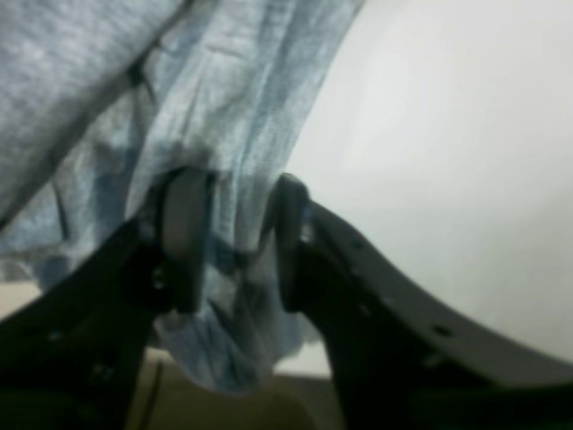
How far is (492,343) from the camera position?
0.054 m

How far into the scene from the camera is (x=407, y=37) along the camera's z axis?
0.112 metres

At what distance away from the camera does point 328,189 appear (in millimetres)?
130

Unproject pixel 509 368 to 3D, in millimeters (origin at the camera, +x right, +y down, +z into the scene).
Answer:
(31, 21, 48)

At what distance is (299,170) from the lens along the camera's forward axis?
12.4 cm

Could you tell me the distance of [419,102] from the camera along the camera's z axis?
0.122 metres

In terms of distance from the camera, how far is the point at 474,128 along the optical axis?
5.12 inches

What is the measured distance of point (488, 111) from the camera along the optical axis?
12.8cm

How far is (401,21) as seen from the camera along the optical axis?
4.30 inches

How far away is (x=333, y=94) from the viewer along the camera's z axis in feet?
0.378
